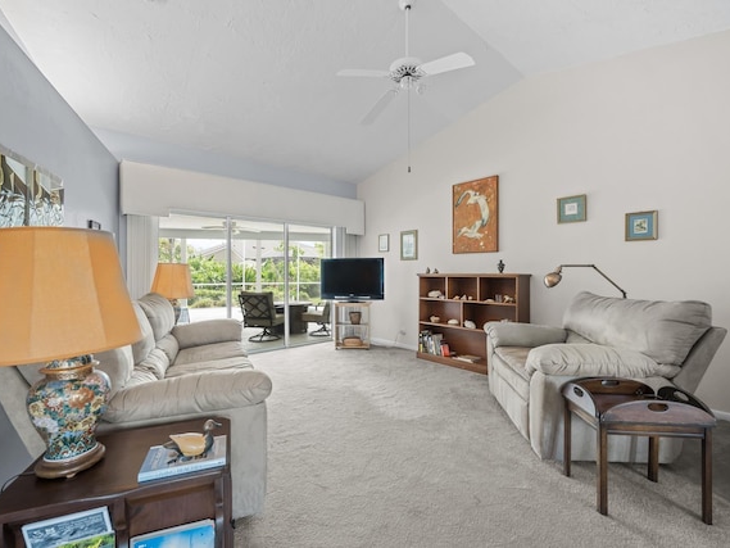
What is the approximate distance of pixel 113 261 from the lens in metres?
1.10

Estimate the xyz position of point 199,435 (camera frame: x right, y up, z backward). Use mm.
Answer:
(-578, -563, -1182)

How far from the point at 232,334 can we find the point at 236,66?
8.20ft

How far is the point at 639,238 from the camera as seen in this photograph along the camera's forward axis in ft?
10.5

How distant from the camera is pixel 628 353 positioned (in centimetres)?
206

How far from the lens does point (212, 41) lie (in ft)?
9.14

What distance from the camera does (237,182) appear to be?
4.62 metres

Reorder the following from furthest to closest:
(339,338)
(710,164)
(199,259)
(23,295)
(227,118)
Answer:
(339,338)
(199,259)
(227,118)
(710,164)
(23,295)

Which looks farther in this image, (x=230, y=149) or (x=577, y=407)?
(x=230, y=149)

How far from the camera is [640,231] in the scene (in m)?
3.20

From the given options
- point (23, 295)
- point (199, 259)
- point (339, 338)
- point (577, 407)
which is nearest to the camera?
point (23, 295)

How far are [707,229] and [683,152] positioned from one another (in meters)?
0.68

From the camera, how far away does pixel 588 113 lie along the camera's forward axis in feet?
11.5

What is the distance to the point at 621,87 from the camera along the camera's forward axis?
3.29 meters

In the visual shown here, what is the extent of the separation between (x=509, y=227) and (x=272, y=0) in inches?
128

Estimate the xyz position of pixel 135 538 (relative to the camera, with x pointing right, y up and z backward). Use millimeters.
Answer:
(-718, -824, -1053)

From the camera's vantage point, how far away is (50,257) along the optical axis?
945 millimetres

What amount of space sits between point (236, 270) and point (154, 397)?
11.8 ft

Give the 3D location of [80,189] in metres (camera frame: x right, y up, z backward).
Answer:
(-2.36, 0.70, -2.78)

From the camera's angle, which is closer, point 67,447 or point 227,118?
point 67,447

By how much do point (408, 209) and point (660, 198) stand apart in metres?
2.93

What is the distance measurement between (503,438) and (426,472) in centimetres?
74

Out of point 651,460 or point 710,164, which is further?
point 710,164
